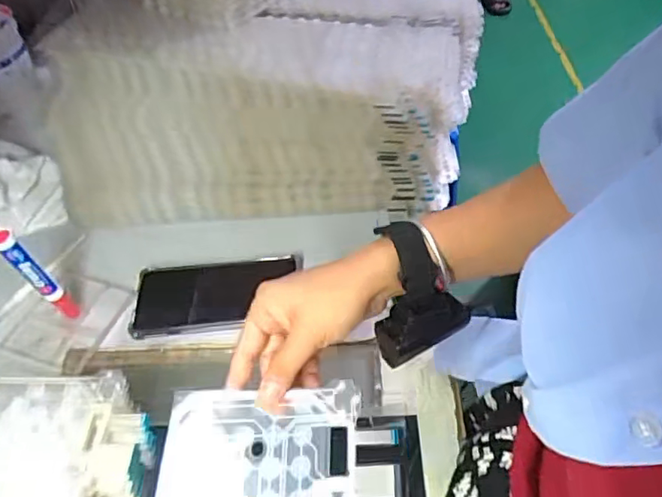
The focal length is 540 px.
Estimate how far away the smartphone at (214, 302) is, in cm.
56.4
